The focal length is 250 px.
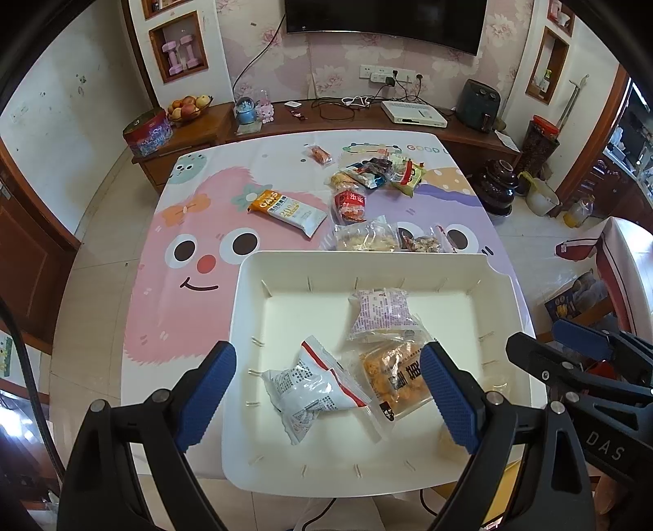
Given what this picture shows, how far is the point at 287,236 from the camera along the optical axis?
0.38 m

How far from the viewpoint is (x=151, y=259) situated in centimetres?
36.7

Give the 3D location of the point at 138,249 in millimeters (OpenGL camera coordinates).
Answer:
(-1108, 164, -1192)

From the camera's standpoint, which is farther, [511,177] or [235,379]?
[511,177]

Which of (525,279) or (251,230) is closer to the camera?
(251,230)

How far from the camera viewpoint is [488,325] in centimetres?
27.7

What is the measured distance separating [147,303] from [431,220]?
0.49 metres

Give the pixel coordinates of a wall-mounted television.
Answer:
(383,25)

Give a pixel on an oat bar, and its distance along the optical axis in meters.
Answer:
[285,210], 0.379 meters

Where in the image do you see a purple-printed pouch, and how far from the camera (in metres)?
(381, 313), 0.256 metres

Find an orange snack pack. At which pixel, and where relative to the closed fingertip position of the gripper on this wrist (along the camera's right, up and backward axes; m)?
[393,375], offset (0.071, -0.067, -0.108)

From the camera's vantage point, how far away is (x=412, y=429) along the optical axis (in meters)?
0.24

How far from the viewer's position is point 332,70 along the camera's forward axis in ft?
3.46

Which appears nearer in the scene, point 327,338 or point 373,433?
point 373,433

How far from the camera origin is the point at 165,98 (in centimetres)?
93.1

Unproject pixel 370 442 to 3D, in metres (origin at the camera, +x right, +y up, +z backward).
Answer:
(0.052, -0.190, -0.240)

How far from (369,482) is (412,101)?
1.72m

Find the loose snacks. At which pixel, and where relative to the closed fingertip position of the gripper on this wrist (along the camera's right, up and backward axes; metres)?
[367, 179], offset (0.073, 0.202, -0.274)

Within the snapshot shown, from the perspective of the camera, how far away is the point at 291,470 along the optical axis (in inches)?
8.21

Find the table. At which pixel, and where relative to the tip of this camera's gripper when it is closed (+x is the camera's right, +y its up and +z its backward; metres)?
[153,310], offset (-0.268, -0.017, -0.194)

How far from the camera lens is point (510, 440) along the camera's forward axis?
4.6 cm

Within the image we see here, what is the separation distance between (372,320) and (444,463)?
18.7 cm

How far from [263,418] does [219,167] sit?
481 millimetres
